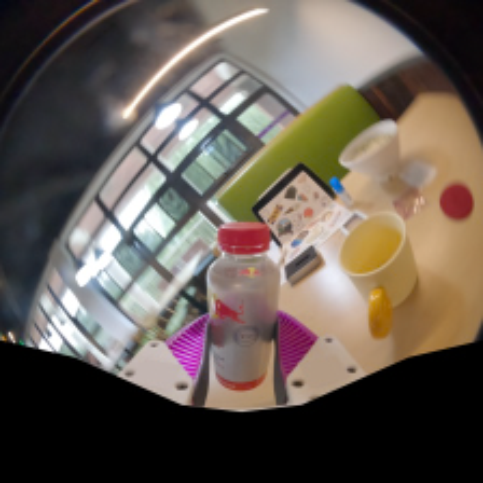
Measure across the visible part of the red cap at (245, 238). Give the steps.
True span ≈ 2.9 cm
Edge pixels: (218, 238), (270, 238)
Span in the image = 270 − 218 = 52 px
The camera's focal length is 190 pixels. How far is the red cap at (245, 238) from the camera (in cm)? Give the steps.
Depth = focal length × true span / span in the image = 190 × 2.9 / 52 = 10.6 cm
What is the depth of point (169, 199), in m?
2.836
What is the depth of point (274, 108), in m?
2.593
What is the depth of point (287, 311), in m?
0.337
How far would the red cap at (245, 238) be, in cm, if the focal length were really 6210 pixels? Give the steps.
Depth = focal length × true span / span in the image = 6210 × 2.9 / 52 = 346.3 cm
